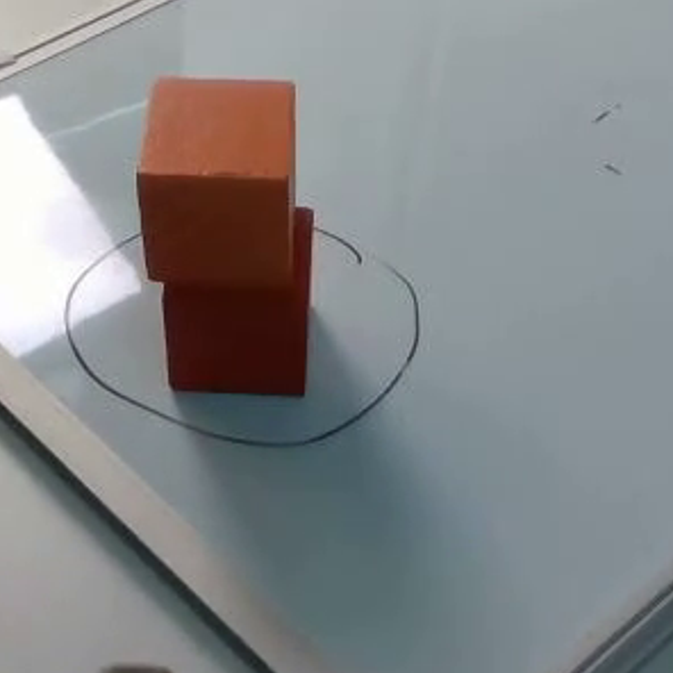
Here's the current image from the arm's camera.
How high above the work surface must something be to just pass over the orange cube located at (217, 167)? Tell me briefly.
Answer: Its top is 10.6 cm up.
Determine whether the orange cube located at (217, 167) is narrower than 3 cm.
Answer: no
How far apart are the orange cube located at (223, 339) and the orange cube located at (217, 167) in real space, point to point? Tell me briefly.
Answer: Best guess: 7.1 cm.
